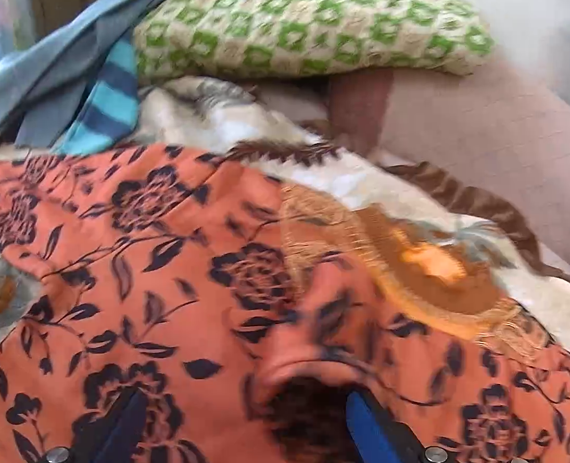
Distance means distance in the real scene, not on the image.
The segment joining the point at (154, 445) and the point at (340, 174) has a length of 298 mm.
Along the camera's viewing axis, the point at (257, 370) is 163 mm out.
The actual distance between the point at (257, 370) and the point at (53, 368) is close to 133 mm.
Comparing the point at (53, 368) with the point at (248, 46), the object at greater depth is the point at (248, 46).
